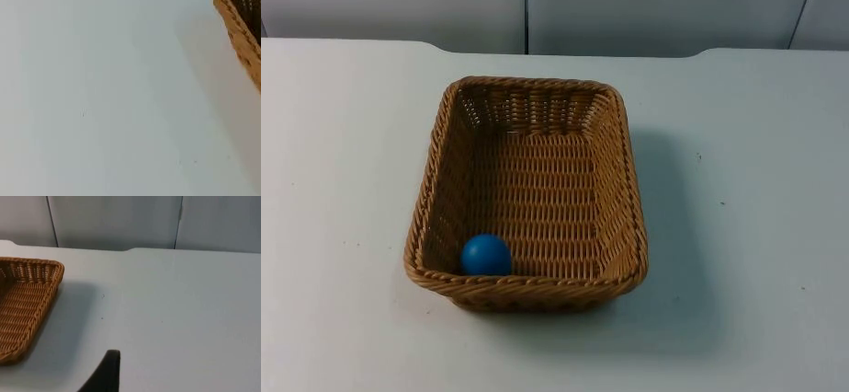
Is the basket near column 255, row 54 more distant from the camera than 1000 millimetres? Write 1 for yes and 0 for no. Answer: 0
Looking at this photo, what's the depth of the spot at column 25, row 179? Answer: 490 millimetres
distance from camera to the spot at column 228, row 136? Answer: 525 millimetres
What depth would a depth sensor at the camera report for the spot at column 193, row 104? Answer: 557 millimetres
Which is nearest the camera out of the spot at column 4, row 161 and the spot at column 67, row 16? Answer: the spot at column 4, row 161
Check whether the distance from the camera to the spot at column 80, row 140 is below 1000 millimetres. Write 1 for yes and 0 for no. Answer: 1
